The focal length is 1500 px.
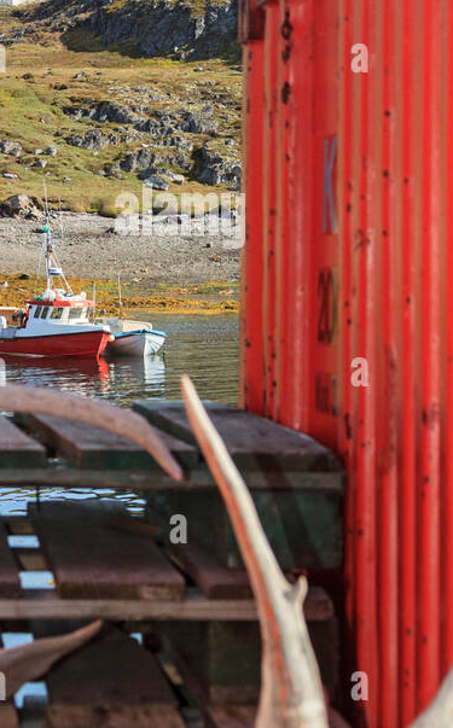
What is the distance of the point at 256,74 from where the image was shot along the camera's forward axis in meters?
6.40

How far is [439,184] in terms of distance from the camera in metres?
4.00

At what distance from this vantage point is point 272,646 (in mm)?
2981

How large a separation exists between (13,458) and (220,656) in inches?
35.0

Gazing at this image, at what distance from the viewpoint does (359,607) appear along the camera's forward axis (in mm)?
4722

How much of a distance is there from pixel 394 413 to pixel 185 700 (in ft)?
4.57

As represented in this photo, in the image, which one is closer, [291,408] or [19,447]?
[19,447]

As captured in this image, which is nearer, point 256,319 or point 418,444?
point 418,444

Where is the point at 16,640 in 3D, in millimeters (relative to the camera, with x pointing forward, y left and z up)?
(6016, 835, -1095)

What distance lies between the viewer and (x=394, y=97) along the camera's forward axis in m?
4.45

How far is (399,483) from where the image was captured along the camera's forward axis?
4327 mm

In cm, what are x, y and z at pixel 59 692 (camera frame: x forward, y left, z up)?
(480, 53, -104)

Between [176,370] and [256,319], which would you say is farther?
[176,370]

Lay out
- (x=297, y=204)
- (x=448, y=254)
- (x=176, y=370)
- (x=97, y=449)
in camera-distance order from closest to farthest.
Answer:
(x=448, y=254)
(x=97, y=449)
(x=297, y=204)
(x=176, y=370)

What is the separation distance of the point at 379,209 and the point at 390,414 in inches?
24.8

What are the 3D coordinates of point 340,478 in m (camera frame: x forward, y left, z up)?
(4.78, -0.36, -0.36)

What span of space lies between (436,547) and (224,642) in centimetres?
100

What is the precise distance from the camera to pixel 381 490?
178 inches

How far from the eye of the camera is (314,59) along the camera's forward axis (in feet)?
18.8

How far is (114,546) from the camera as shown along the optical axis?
5.11 meters

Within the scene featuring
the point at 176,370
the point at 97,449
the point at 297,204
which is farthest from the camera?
the point at 176,370

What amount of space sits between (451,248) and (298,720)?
139cm

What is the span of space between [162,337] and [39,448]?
4356 cm
